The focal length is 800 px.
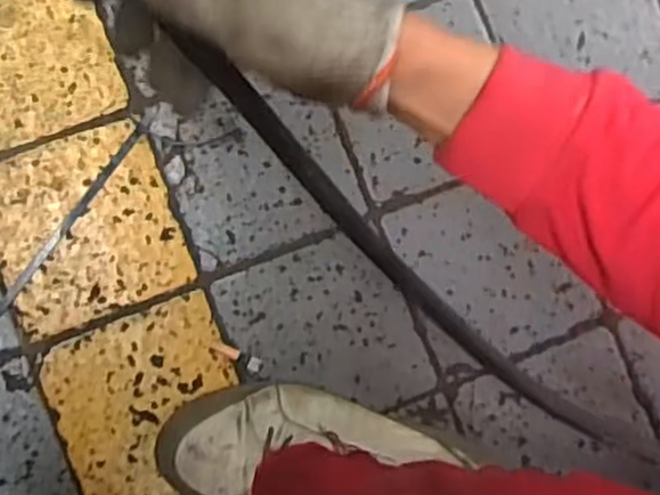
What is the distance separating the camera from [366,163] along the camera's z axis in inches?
26.78

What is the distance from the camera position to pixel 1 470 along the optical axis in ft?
2.027

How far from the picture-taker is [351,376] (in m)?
0.677

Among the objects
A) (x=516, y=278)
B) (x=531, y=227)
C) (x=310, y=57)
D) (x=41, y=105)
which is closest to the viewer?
(x=310, y=57)

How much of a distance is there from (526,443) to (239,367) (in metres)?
0.243

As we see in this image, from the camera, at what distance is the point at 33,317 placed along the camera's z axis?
620mm

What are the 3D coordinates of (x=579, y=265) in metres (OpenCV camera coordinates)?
(0.124, 0.007, 0.427)

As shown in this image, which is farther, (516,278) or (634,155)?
(516,278)

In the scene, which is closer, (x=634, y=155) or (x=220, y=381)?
(x=634, y=155)

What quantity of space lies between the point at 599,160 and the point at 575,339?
356 mm

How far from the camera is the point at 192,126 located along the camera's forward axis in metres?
0.648

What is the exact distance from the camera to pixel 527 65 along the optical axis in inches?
15.10

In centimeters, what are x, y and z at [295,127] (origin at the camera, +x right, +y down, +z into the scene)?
(-3.0, -10.1, 66.5)

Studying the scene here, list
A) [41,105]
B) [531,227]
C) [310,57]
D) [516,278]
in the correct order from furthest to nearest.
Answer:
[516,278] > [41,105] > [531,227] > [310,57]

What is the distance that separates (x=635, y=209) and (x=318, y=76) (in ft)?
0.519

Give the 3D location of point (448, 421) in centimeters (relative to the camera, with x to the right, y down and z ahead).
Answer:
(9.3, 13.8, 69.2)

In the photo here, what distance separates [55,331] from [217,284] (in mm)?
134

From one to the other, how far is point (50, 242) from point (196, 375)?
15.9cm

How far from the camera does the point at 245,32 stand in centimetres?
36.0

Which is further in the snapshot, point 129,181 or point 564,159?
point 129,181

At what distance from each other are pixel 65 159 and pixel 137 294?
0.408ft

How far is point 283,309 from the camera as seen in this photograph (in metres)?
0.668

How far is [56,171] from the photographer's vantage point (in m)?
0.622
